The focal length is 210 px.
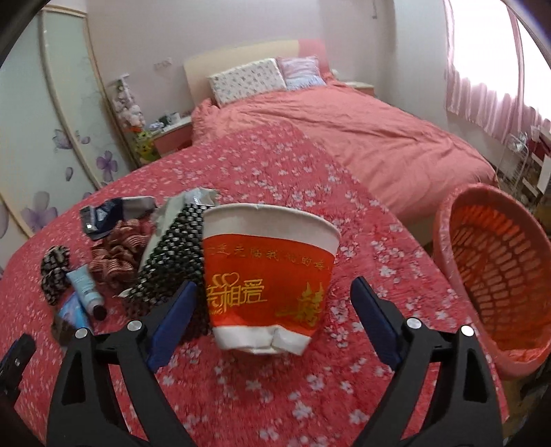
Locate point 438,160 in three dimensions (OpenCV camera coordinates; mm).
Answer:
(675, -262, 661)

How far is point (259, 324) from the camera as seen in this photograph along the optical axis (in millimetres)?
102

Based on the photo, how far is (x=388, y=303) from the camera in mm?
82

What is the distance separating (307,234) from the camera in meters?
0.113

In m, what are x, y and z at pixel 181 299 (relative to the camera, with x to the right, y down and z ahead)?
(-0.046, 0.037, 0.092)

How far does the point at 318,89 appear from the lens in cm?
162.4

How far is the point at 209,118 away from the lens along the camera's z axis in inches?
54.08

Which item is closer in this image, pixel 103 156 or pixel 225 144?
pixel 225 144

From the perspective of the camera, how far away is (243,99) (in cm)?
164.9

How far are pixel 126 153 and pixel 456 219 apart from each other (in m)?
2.518

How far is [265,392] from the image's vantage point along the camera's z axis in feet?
0.336

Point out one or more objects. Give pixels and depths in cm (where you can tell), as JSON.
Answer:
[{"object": "paper cup", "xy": [269, 275], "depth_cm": 10.6}, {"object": "black studded brush", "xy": [172, 254], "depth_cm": 14.0}, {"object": "orange basket", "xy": [496, 275]}]

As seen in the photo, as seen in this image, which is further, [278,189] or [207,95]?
[207,95]

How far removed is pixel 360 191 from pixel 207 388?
0.765ft

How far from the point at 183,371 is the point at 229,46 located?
2359mm

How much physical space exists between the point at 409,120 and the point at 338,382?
138.9cm

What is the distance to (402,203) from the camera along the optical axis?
0.542 meters

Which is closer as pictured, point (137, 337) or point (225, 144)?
point (137, 337)
